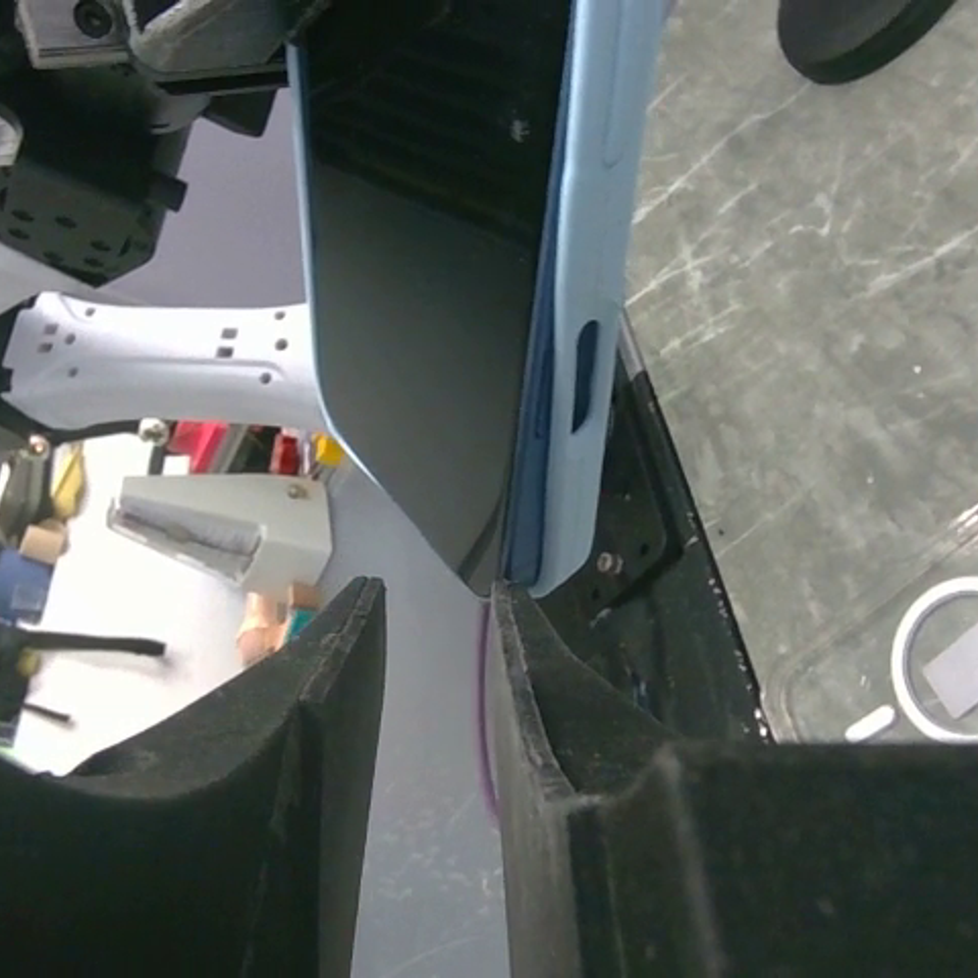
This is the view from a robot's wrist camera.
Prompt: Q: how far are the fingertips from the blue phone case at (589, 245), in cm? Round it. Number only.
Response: 7

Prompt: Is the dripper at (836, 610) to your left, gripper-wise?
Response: dripper not visible

